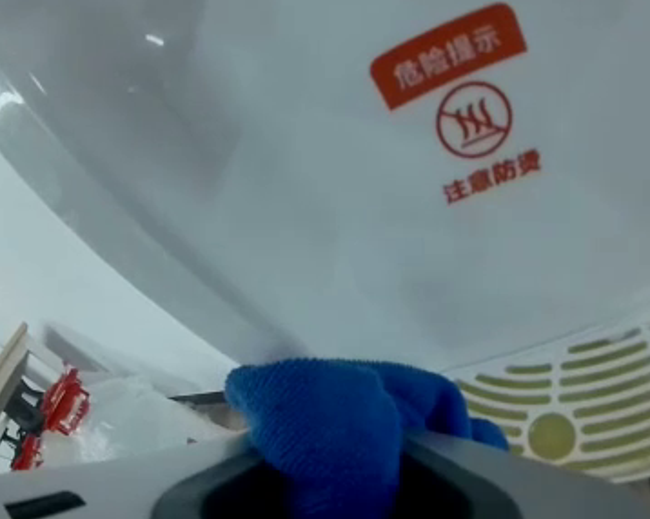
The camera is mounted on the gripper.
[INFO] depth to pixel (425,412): 9.4 cm
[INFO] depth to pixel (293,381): 7.3 cm
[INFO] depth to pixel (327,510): 5.6 cm
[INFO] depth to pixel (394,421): 7.3 cm
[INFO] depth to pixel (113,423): 41.0 cm
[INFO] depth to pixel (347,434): 6.6 cm
